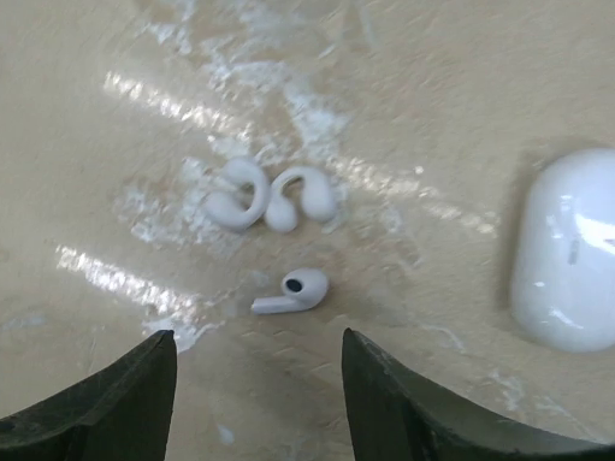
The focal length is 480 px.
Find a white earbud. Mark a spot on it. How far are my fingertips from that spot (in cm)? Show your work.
Where the fingertips would meet: pixel (258, 341), depth ~ 14.9 cm
White earbud: pixel (306, 285), depth ~ 17.7 cm
Forward = object depth - fingertip depth = 17.7 - 14.9 = 2.8 cm
Right of the fingertips ~ 1.7 cm
Down from the fingertips ~ -1.7 cm
Distance = sqrt(forward**2 + right**2 + down**2) = sqrt(2.8**2 + 1.7**2 + (-1.7)**2) = 3.7 cm
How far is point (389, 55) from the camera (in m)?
0.172
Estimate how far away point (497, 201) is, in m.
0.171
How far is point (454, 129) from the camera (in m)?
0.171
